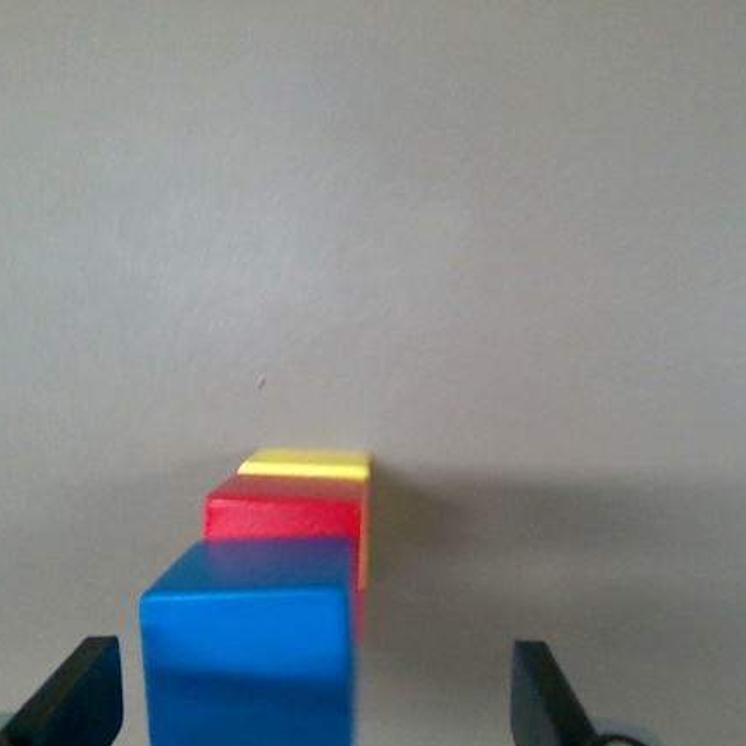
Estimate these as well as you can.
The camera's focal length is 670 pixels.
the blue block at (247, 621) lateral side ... Left.
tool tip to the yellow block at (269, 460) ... 0.117 metres.
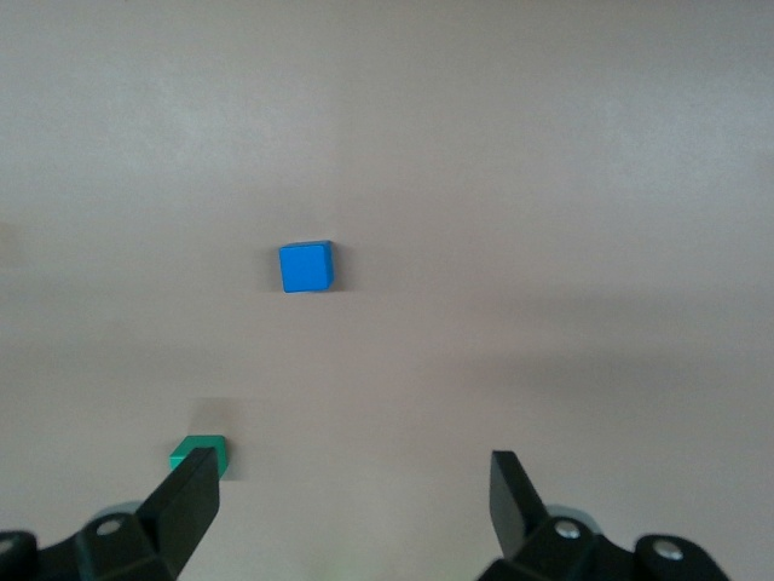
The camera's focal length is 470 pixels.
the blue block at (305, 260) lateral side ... Left.
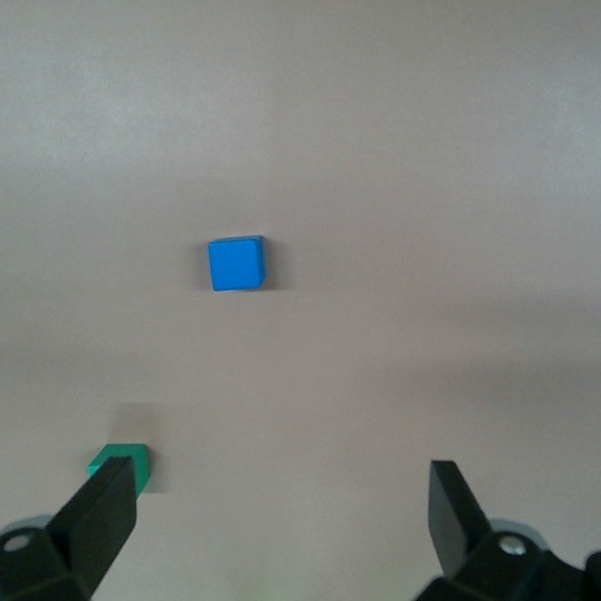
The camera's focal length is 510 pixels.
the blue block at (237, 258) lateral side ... Left.
